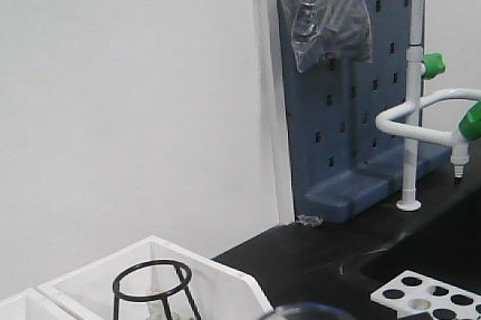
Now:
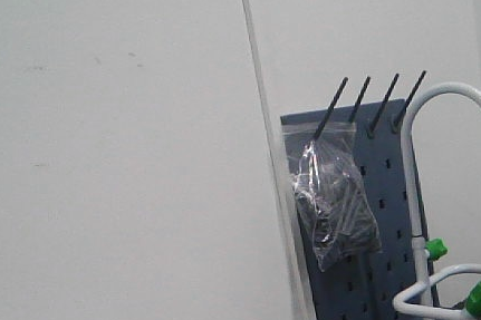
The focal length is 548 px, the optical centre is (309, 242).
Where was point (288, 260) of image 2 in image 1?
[261, 56]
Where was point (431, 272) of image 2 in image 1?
[422, 94]
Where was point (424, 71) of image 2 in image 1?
out of view
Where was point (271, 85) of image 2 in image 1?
out of view
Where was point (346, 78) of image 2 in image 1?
out of view
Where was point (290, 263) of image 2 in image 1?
[263, 61]
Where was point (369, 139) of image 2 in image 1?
out of view
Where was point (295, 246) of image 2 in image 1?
[270, 41]
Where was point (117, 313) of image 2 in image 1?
[45, 84]
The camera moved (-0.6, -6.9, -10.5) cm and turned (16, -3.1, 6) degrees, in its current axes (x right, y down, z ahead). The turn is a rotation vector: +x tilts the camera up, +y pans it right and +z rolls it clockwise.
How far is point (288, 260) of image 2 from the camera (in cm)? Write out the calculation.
In image 1: (261, 56)
Lens distortion: small
Corrected for the turn = (261, 56) rotated by (-16, 3.1, -6) degrees = (282, 220)
Shift in y = 220 - 260 = -40 px
Pixels from centre = 220 - 242 = -22 px
Depth = (focal length * move down - pixels from centre * move ahead) / shift = (548 * (-6.9) - (-22) * (-10.5)) / (-40) = (-3781.2 - 231) / (-40) = -4012.2 / (-40) = 100.3 cm
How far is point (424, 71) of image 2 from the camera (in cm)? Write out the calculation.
In image 1: out of view, so can't triangulate
Depth by eye: about 132.5 cm
